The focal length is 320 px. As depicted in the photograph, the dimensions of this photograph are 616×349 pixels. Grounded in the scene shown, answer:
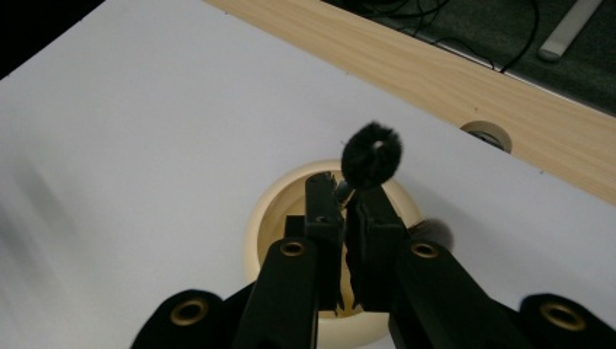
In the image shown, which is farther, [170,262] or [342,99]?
[342,99]

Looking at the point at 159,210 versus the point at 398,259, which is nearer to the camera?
the point at 398,259

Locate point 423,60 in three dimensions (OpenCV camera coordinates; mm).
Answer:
(132, -130, 358)

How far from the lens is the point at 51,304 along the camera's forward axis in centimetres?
28.5

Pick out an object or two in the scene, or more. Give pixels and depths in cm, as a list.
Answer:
- cup (269, 218): 18.0 cm

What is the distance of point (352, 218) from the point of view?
89 mm

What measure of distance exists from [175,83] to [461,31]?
126.9cm

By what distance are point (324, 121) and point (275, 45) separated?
0.419 ft

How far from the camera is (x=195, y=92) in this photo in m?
0.36

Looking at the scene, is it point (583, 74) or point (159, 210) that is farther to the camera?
point (583, 74)

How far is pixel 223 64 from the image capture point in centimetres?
37.3

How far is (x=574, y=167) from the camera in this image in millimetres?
280

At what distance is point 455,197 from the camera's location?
0.862ft

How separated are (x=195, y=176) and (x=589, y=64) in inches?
55.30

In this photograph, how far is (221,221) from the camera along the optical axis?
28.6 cm

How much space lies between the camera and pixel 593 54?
111.3cm

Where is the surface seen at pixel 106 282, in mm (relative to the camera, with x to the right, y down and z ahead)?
(-181, 98, 283)

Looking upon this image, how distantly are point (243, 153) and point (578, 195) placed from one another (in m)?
0.29
